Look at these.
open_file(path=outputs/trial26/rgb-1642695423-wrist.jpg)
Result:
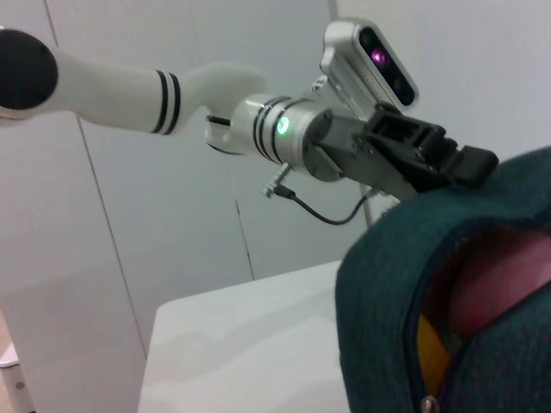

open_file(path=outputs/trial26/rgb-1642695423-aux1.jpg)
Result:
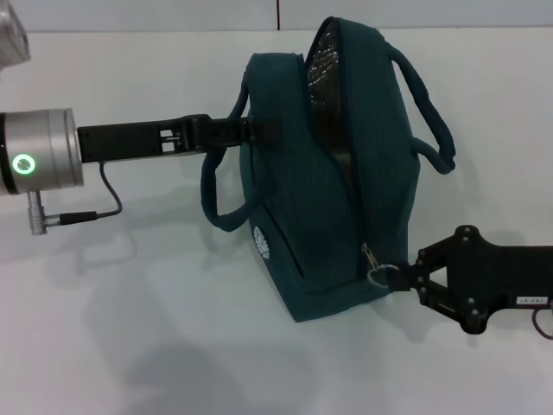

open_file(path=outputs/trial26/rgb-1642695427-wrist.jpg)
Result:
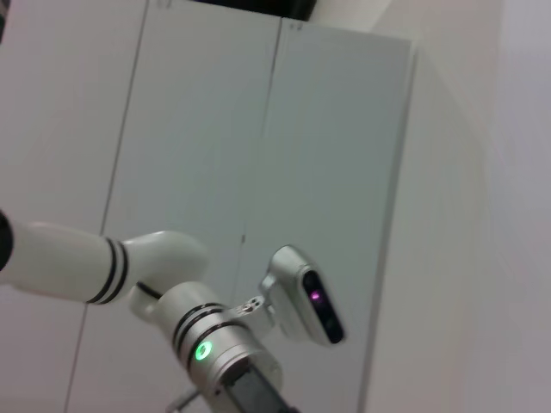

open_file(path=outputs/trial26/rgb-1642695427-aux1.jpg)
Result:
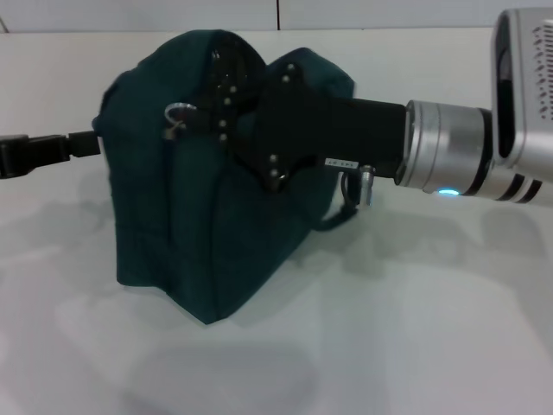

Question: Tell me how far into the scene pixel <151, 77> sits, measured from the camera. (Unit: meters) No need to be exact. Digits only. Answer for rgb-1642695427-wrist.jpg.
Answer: 1.5

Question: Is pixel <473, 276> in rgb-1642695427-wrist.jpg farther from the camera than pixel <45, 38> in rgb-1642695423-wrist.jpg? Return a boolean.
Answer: False

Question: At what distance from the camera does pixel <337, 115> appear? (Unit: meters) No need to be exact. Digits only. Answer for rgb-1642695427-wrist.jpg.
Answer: 1.5

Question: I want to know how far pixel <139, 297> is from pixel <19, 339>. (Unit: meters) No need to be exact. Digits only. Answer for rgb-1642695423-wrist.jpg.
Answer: 0.4

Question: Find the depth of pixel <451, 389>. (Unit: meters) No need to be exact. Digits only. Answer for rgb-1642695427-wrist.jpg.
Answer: 1.0

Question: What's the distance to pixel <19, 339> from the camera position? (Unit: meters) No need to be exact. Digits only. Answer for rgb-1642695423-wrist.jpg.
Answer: 1.6

